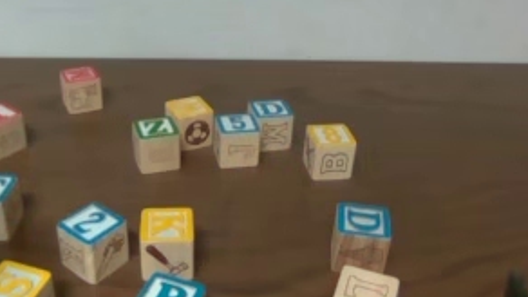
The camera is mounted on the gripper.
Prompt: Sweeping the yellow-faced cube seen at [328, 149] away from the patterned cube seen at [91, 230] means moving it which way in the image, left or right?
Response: Right.

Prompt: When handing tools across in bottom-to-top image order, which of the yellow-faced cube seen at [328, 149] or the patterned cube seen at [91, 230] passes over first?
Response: The patterned cube.

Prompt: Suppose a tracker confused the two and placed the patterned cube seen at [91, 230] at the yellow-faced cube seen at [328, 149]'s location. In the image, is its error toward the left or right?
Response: Right.

